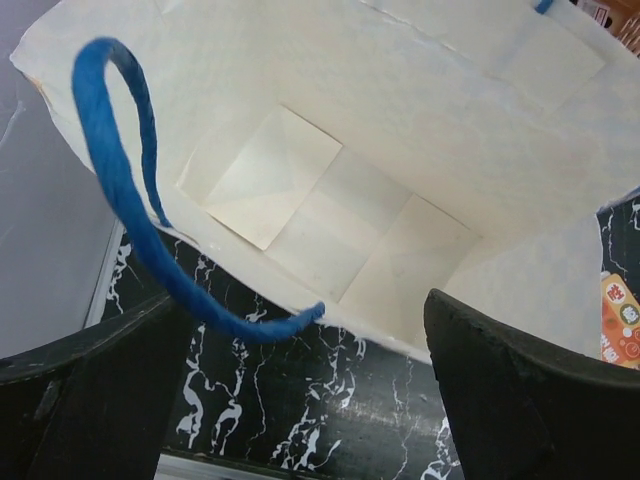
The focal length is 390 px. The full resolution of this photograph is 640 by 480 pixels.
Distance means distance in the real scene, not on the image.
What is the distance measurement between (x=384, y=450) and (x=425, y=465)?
4.4 centimetres

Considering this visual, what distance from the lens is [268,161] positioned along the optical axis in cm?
44.4

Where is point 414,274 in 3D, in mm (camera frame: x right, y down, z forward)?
(110, 34, 423)

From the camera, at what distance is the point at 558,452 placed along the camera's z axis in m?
0.065

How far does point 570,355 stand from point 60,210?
16.41 inches

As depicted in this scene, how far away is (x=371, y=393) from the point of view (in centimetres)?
40.7

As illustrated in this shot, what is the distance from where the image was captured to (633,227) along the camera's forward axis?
431mm

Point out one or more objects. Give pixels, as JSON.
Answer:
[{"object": "blue handle", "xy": [131, 221]}]

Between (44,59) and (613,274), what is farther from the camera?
(613,274)

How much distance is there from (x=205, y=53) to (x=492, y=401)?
0.960 feet

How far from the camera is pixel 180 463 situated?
15.65 inches

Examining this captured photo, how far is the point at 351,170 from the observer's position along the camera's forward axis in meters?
0.439

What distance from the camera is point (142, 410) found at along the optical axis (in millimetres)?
100

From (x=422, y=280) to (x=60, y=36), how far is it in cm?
36.4

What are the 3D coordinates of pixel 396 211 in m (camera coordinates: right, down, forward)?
(0.092, -0.034, 0.431)

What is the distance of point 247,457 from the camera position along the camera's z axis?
39.9cm

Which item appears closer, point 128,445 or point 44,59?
point 128,445

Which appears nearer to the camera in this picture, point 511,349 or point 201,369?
point 511,349
